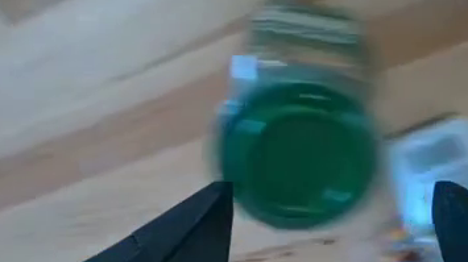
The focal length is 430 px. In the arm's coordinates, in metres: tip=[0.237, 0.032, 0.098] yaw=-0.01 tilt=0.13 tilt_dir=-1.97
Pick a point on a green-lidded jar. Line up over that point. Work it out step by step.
Green-lidded jar: at (297, 156)
Where the gripper would land: (336, 186)
Offset right in the picture ≈ -0.010 m
Offset up in the picture ≈ 0.009 m
Picture right, in the arm's axes = (cos(yaw), sin(yaw)) = (cos(-0.01), sin(-0.01)) = (1.000, -0.010)
Picture up, in the arm's axes = (-sin(yaw), cos(yaw)) = (0.010, 1.000)
Move = offset right · picture right + offset up · picture up = -0.010 · (1.000, -0.010) + 0.009 · (0.010, 1.000) = (-0.010, 0.009) m
New position = tip + move = (0.237, 0.032) + (-0.010, 0.009) = (0.227, 0.041) m
Length of the move = √((-0.010)² + 0.009²) = 0.013 m
Already lined up (within 0.02 m)? 0.013 < 0.02, so yes
